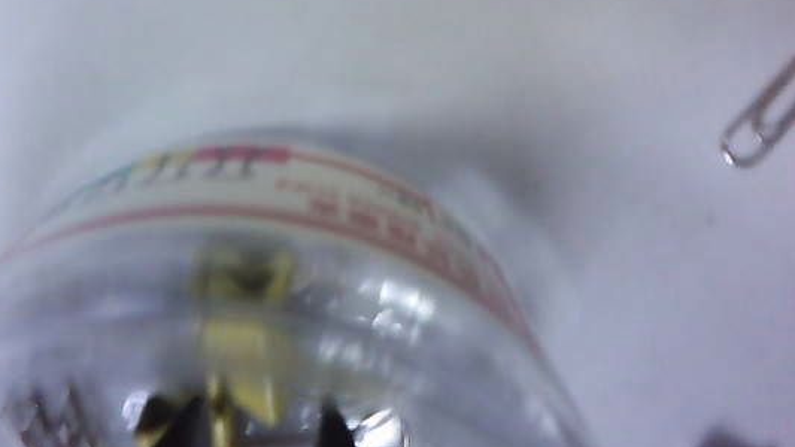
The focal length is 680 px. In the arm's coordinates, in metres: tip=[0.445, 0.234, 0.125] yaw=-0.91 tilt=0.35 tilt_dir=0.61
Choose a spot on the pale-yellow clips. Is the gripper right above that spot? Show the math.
Pale-yellow clips: pixel (236, 361)
Going straight down, the gripper lands at: (279, 329)
Gap right in the picture ≈ -0.008 m
Gap up in the picture ≈ -0.007 m
Picture right, in the arm's axes = (cos(yaw), sin(yaw)) = (cos(-0.91), sin(-0.91)) = (0.614, -0.790)
Picture up, in the arm's axes = (-sin(yaw), cos(yaw)) = (0.790, 0.614)
Move = gap right × picture right + gap up × picture up = -0.008 × (0.614, -0.790) + (-0.007) × (0.790, 0.614) = (-0.010, 0.002) m
Goal = tip + move = (0.445, 0.234) + (-0.010, 0.002) = (0.435, 0.236) m
Length of the move = √((-0.010)² + 0.002²) = 0.010 m
Lined up (within 0.02 m)? 0.010 < 0.02, so yes
